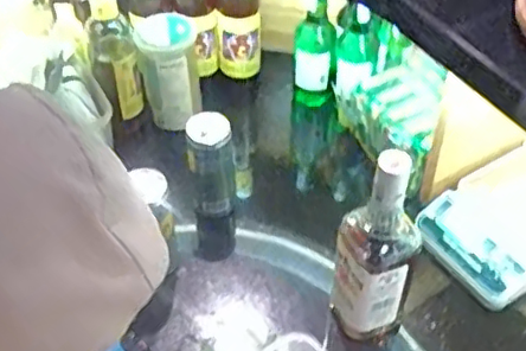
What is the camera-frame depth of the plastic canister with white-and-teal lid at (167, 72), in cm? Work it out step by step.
Opposite edges: (160, 13), (183, 131)
True size across the line of sight ≈ 17.9 cm
Apparent size = √((183 − 160)² + (131 − 13)²) = 120 px
Focal length ≈ 710 px
Distance from the camera = focal length × true size / apparent size = 710 × 17.9 / 120 = 105.9 cm
